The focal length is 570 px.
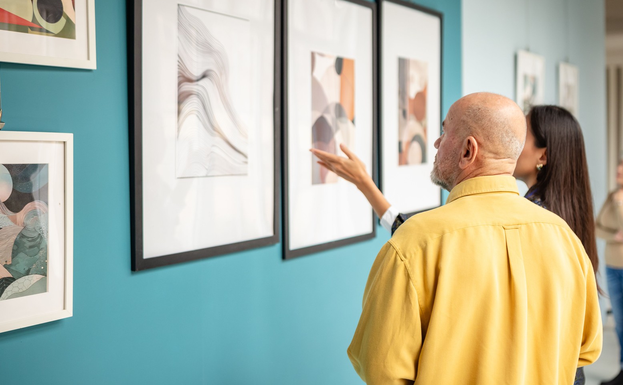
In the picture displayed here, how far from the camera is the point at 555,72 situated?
538 cm

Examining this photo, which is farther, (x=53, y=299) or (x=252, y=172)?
(x=252, y=172)

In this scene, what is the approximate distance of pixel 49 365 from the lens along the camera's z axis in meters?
1.45

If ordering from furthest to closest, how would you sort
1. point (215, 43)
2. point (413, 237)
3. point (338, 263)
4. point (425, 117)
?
1. point (425, 117)
2. point (338, 263)
3. point (215, 43)
4. point (413, 237)

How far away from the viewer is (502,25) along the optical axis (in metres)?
4.24

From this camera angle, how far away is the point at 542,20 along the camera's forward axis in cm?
501

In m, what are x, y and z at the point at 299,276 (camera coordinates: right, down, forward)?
(-0.05, 0.35, 2.37)

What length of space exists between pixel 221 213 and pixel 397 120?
52.5 inches

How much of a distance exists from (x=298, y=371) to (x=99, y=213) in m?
1.19

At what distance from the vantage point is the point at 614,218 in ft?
16.0

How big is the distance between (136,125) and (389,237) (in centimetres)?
177

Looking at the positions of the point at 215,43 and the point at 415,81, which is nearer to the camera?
the point at 215,43

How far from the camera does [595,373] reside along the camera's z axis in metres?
4.86

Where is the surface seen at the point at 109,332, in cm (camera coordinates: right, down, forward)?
(-58, 40, 161)

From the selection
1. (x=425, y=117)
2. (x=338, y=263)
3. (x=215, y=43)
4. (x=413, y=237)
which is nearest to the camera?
(x=413, y=237)

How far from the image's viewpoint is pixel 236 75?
2.01 meters

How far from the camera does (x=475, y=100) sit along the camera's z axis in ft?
4.80

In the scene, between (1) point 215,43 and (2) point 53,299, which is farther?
(1) point 215,43

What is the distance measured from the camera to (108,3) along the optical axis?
1.59 meters

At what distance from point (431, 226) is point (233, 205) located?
0.85 metres

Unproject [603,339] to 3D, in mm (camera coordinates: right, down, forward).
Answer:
(2983, 1508, 5947)

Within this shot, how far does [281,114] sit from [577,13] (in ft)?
16.0

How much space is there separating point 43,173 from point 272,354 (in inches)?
46.9
